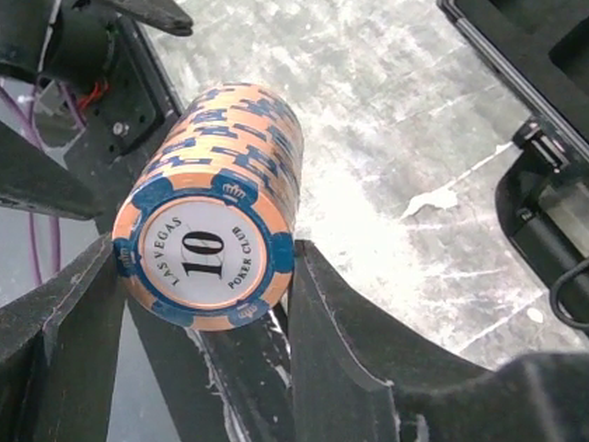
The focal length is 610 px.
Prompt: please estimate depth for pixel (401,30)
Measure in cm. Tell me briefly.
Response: Pixel (401,30) has a depth from the camera of 39.0 centimetres.

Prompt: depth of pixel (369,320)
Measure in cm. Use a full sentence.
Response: Judging by eye, pixel (369,320) is 9.5 centimetres from the camera.

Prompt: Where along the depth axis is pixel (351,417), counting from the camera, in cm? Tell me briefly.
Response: Pixel (351,417) has a depth from the camera of 7.5 centimetres.

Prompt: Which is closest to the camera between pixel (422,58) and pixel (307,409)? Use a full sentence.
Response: When pixel (422,58) and pixel (307,409) are compared by distance to the camera, the closer is pixel (307,409).

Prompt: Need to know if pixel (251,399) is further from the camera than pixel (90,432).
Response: Yes

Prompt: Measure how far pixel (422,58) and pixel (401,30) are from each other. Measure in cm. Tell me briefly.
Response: From pixel (422,58) to pixel (401,30) it is 2.5 centimetres.

